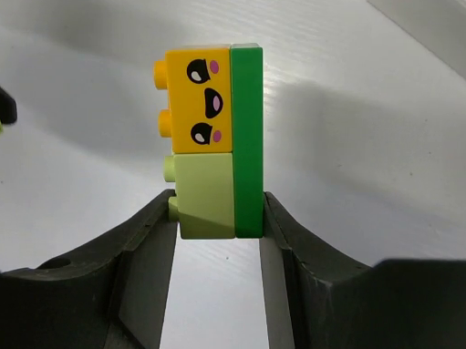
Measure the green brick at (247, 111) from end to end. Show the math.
Actual span ≈ 6.3 cm
Opposite edges: (246, 44), (251, 237)
Span in the image = √((251 − 246)² + (237 − 44)²) = 193 px
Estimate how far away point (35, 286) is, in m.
0.044
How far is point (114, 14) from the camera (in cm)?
24.9
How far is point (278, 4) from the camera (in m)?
0.216
